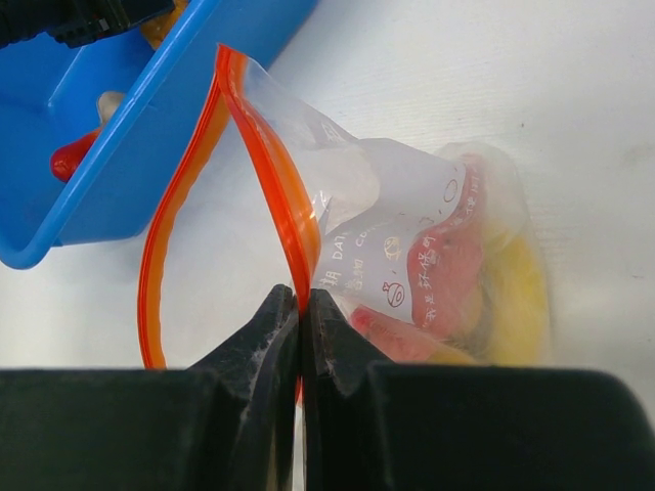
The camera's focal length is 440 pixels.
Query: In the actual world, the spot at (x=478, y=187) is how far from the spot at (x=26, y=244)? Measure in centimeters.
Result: I get 38.1 cm.
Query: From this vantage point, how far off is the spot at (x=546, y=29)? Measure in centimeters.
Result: Maybe 32.2 cm.
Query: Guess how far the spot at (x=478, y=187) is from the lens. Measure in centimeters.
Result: Roughly 30.8 cm from the viewpoint.
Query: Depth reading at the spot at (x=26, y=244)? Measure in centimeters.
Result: Somewhere near 37.8 cm.
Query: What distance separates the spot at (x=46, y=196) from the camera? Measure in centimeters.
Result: It's about 44.6 cm away.
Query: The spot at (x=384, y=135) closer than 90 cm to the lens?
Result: Yes.
